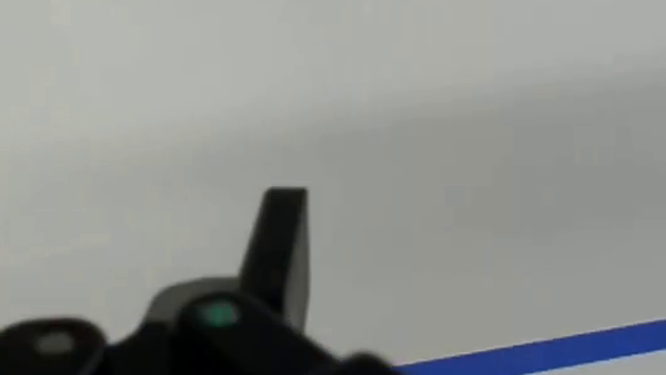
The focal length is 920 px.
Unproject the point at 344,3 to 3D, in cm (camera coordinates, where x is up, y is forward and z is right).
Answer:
(10.8, 53.6, 0.7)

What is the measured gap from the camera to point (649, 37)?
1.840ft

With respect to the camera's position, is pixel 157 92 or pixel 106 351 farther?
pixel 157 92

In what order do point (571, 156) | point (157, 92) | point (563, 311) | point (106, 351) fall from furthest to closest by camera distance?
point (563, 311) → point (571, 156) → point (157, 92) → point (106, 351)

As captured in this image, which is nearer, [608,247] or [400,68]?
[400,68]

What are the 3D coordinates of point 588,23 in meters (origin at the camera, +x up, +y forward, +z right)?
(0.101, 0.554, 0.157)

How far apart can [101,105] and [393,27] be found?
178mm

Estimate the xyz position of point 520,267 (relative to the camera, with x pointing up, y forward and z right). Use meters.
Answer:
(-0.052, 0.610, 0.125)

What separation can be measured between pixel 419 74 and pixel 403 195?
7.9cm

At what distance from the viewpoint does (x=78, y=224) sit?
569 mm

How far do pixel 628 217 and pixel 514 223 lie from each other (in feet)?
0.256

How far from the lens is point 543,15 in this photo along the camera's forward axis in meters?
0.549

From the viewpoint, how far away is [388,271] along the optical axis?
60.1cm

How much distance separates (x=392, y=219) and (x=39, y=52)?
0.769 feet

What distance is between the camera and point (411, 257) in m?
0.598

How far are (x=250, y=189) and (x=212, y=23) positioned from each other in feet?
0.345

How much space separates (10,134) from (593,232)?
0.370 meters

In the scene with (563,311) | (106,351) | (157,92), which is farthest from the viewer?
(563,311)

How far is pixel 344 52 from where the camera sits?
546 mm

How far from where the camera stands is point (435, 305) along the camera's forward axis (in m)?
0.614

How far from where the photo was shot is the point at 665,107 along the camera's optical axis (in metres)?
0.578

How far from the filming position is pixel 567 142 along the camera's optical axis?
58.1cm
